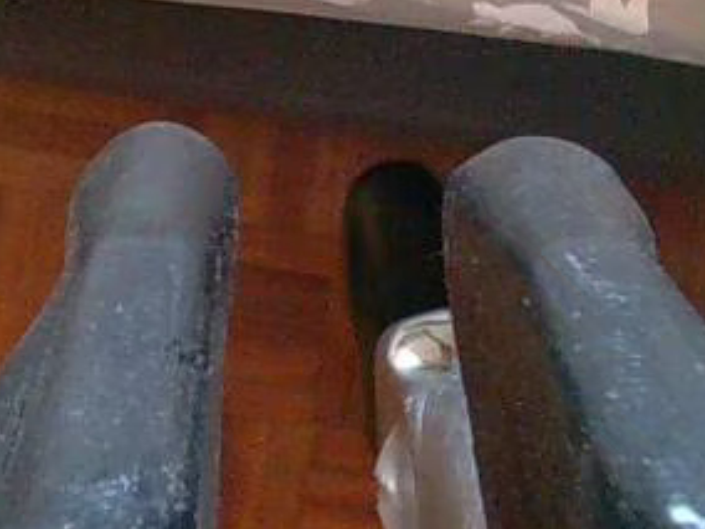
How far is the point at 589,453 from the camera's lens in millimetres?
64

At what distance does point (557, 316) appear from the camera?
7.1 centimetres

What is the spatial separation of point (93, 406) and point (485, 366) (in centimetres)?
3.9

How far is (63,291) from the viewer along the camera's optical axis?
7.1 cm

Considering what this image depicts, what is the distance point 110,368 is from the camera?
0.207 feet

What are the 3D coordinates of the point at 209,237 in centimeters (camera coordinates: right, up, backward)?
(-1.2, 0.2, -8.5)

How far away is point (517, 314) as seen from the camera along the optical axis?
7.8cm

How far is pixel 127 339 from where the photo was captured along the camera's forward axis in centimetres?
6.5

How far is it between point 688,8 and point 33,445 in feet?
0.834

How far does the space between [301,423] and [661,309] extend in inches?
24.85

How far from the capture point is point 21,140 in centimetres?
66.7

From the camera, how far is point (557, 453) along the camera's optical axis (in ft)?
0.224

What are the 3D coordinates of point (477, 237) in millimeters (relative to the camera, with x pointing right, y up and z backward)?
(11, 3, -90)

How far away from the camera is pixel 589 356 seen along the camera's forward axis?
68mm

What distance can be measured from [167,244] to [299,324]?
0.607 metres

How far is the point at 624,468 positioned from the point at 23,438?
36 mm

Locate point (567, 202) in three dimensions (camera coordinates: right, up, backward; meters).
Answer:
(0.017, 0.005, -0.083)
